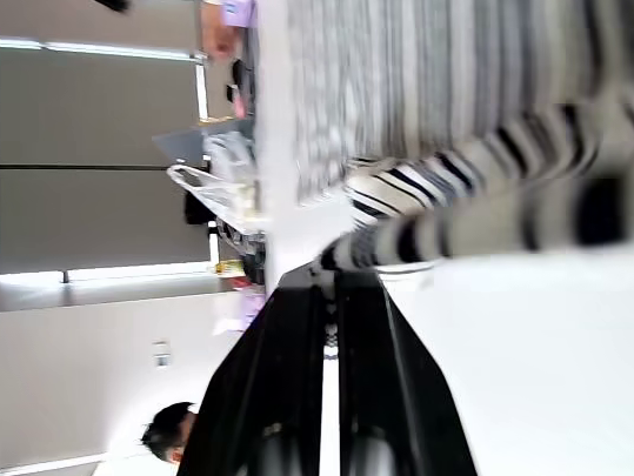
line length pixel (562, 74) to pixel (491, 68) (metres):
0.027
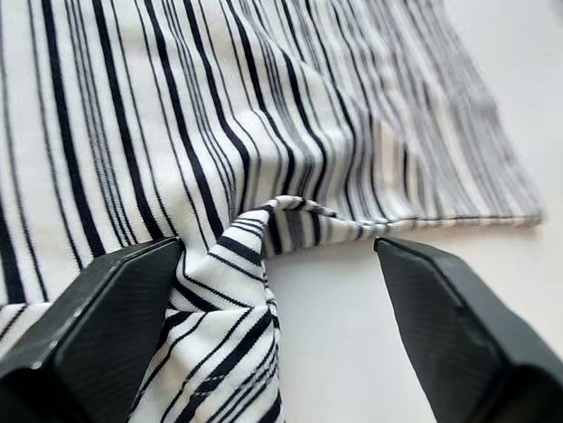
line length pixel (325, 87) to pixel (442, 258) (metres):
0.118
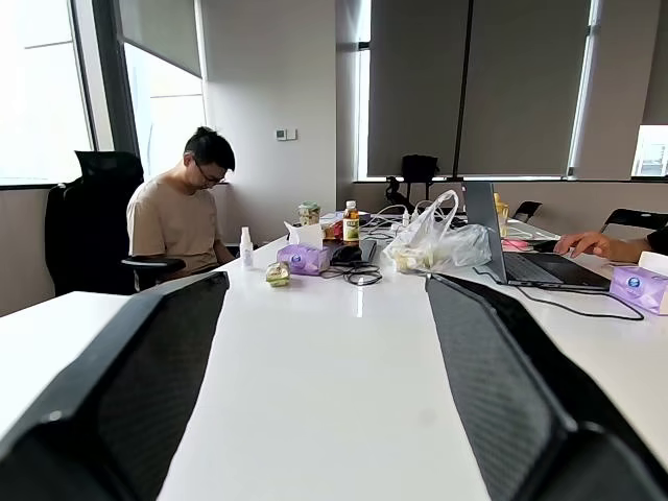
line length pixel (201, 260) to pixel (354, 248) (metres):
0.832
